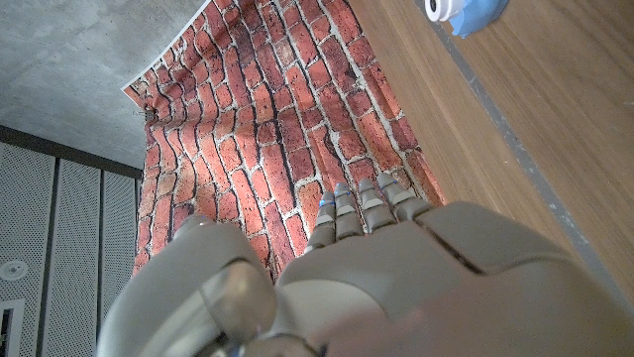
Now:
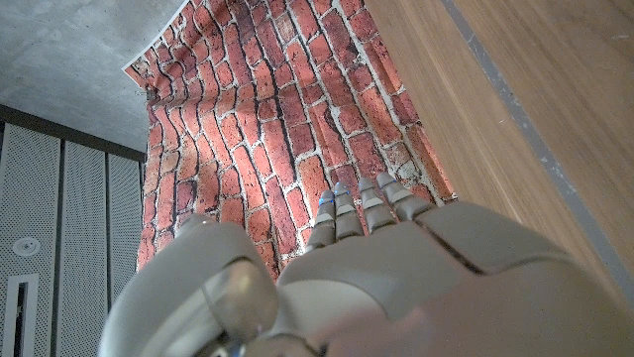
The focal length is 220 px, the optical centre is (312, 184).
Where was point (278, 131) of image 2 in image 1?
[278, 155]
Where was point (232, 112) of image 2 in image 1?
[231, 135]
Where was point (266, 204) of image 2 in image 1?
[265, 230]
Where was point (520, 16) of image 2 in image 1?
[524, 67]
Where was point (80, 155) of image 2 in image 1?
[75, 173]
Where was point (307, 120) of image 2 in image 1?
[307, 145]
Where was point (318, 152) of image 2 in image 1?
[318, 178]
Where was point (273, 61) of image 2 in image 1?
[273, 85]
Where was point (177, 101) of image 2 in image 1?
[176, 122]
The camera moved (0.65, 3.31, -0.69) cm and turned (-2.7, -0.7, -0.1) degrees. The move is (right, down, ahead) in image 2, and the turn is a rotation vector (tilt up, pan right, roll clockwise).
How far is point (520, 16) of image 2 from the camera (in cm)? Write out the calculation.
Match in image 1: (524, 67)
Lens distortion: small, but non-square pixels can throw off triangulation
Estimated depth ~ 19.9 cm
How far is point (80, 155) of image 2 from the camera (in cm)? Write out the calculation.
Match in image 1: (75, 173)
Lens distortion: small
Corrected for the turn = (75, 173) rotated by (2.7, 0.7, 0.1) degrees = (80, 162)
Disparity in y = 162 - 155 = 7 px, too small to triangulate
Estimated depth ~ 120.0 cm
